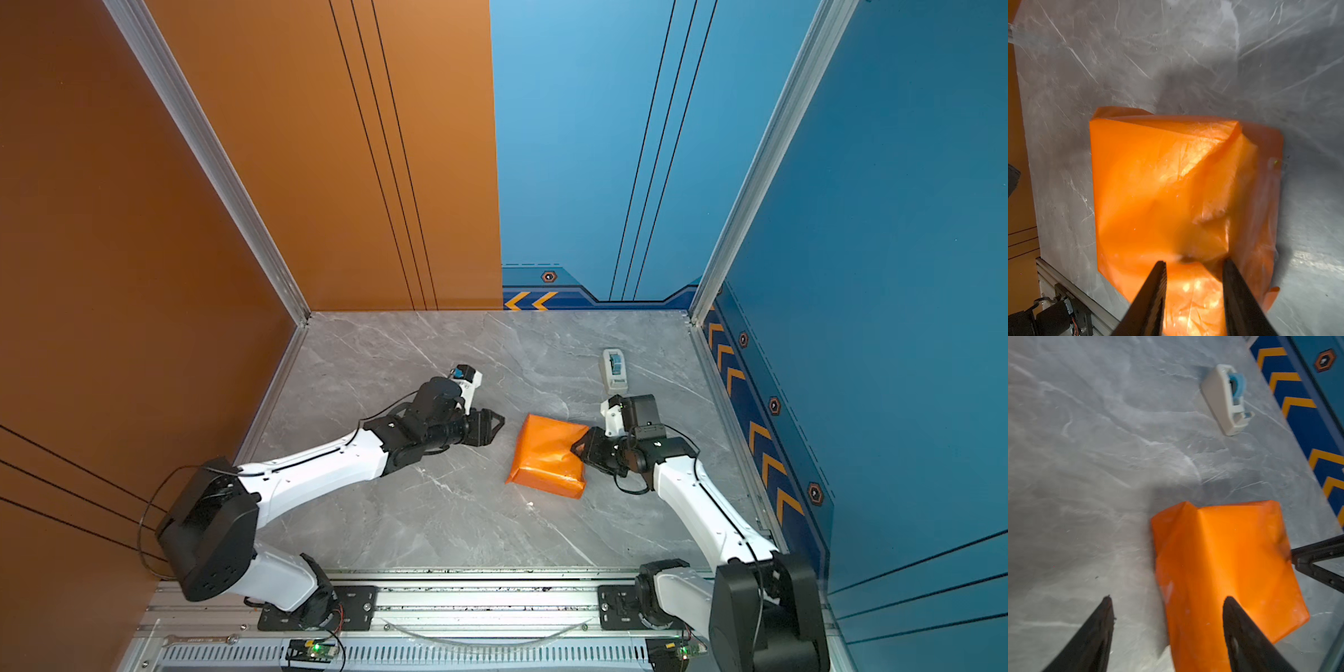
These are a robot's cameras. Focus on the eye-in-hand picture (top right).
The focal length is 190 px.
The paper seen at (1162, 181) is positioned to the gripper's left.
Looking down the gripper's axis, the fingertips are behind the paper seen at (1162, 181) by 35 mm.
